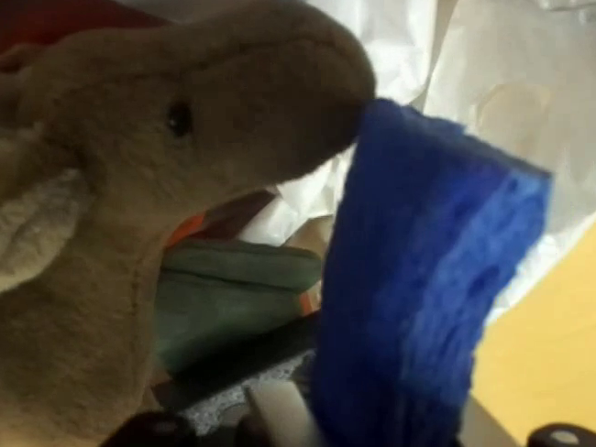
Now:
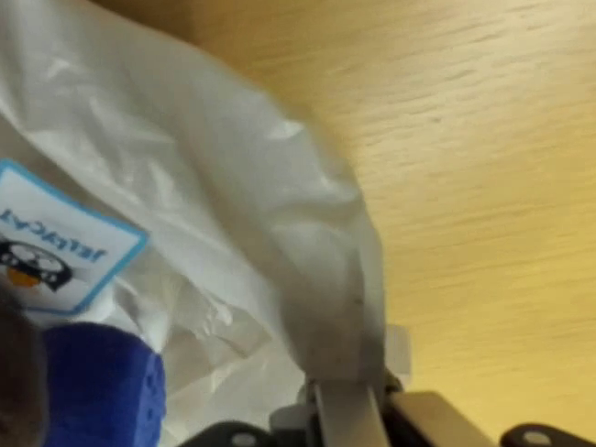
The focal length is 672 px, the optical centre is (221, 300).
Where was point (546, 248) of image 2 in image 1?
out of view
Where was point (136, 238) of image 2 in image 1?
out of view
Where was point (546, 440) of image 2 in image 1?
on the gripper
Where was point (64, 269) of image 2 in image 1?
out of view
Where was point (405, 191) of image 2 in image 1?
out of view
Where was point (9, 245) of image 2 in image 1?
out of view
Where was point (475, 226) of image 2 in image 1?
out of view
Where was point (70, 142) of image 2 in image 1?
out of view
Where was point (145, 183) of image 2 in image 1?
out of view
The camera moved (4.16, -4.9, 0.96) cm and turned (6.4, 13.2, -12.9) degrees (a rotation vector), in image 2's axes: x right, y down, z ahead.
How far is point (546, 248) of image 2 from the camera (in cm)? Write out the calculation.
Same point in image 1: out of view, so can't triangulate
Depth by eye: about 24.9 cm
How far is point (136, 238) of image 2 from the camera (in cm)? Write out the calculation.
Same point in image 1: out of view, so can't triangulate
Depth by eye: about 13.6 cm
